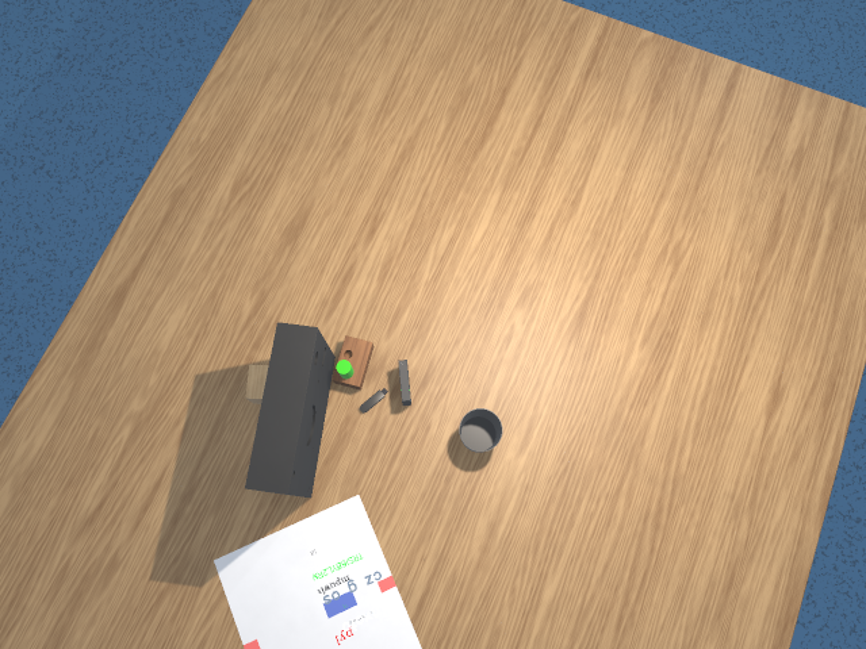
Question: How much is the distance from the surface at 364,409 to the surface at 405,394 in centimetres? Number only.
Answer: 7.0

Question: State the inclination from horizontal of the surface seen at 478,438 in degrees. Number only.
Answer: 0

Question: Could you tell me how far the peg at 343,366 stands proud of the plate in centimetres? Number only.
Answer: 3.4

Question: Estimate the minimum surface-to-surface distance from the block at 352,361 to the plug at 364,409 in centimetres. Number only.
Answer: 1.7

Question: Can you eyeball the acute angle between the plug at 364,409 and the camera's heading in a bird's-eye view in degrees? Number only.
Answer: 48

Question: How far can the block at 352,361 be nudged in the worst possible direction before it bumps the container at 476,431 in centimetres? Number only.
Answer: 15.0

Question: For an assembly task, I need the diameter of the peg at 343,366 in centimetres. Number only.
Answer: 2.0

